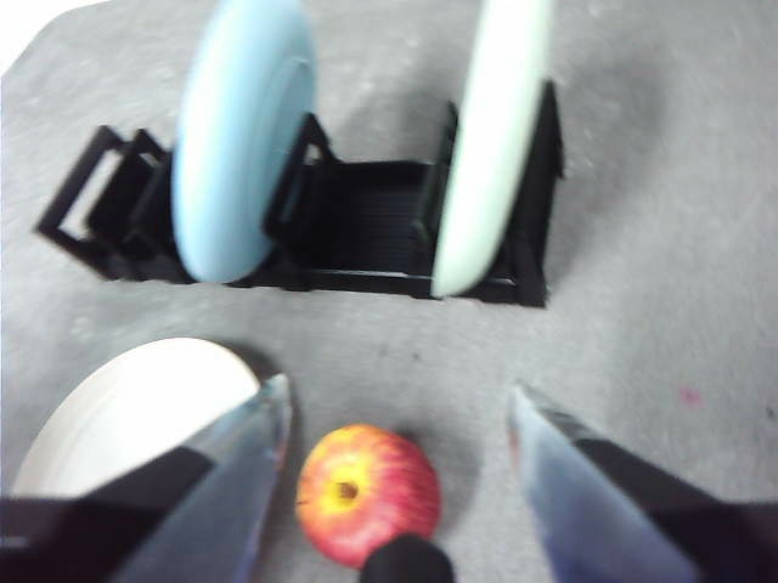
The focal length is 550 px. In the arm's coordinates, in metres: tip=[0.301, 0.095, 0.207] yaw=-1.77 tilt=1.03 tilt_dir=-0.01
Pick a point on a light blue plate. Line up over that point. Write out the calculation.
Light blue plate: pixel (238, 141)
Spot straight below the gripper: (508, 555)
Error right in the image ≈ -0.100 m
Error up in the image ≈ 0.176 m
Image right, in the arm's axes = (cos(yaw), sin(yaw)) = (cos(-1.77), sin(-1.77)) = (-0.198, -0.980)
Image up, in the arm's axes = (-sin(yaw), cos(yaw)) = (0.980, -0.198)
Move = error right × image right + error up × image up = -0.100 × (-0.198, -0.980) + 0.176 × (0.980, -0.198) = (0.192, 0.063) m
Goal = tip + move = (0.301, 0.095) + (0.192, 0.063) = (0.493, 0.158) m
Length of the move = √(0.192² + 0.063²) = 0.202 m
Already lined up (within 0.02 m)? 0.202 ≥ 0.02, so no
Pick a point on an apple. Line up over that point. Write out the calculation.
Apple: pixel (366, 491)
Spot straight below the gripper: (508, 555)
Error right in the image ≈ -0.056 m
Error up in the image ≈ 0.019 m
Image right, in the arm's axes = (cos(yaw), sin(yaw)) = (cos(-1.77), sin(-1.77)) = (-0.198, -0.980)
Image up, in the arm's axes = (-sin(yaw), cos(yaw)) = (0.980, -0.198)
Move = error right × image right + error up × image up = -0.056 × (-0.198, -0.980) + 0.019 × (0.980, -0.198) = (0.030, 0.051) m
Goal = tip + move = (0.301, 0.095) + (0.030, 0.051) = (0.331, 0.146) m
Length of the move = √(0.030² + 0.051²) = 0.059 m
Already lined up (within 0.02 m)? 0.059 ≥ 0.02, so no
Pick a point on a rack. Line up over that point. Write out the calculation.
Rack: pixel (366, 226)
Spot straight below the gripper: (508, 555)
Error right in the image ≈ -0.081 m
Error up in the image ≈ 0.235 m
Image right, in the arm's axes = (cos(yaw), sin(yaw)) = (cos(-1.77), sin(-1.77)) = (-0.198, -0.980)
Image up, in the arm's axes = (-sin(yaw), cos(yaw)) = (0.980, -0.198)
Move = error right × image right + error up × image up = -0.081 × (-0.198, -0.980) + 0.235 × (0.980, -0.198) = (0.246, 0.033) m
Goal = tip + move = (0.301, 0.095) + (0.246, 0.033) = (0.547, 0.128) m
Length of the move = √(0.246² + 0.033²) = 0.248 m
Already lined up (within 0.02 m)? 0.248 ≥ 0.02, so no
